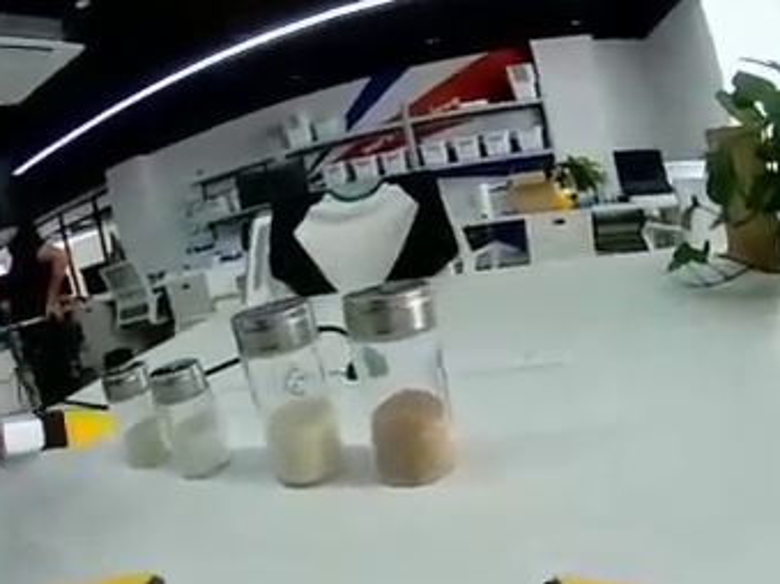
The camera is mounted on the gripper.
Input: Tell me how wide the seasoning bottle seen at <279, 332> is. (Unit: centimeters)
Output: 5.0 centimeters or so.
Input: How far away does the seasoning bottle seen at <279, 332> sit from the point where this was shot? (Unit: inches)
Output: 11.9 inches from the camera.
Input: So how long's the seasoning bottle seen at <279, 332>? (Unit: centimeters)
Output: around 12.8 centimeters
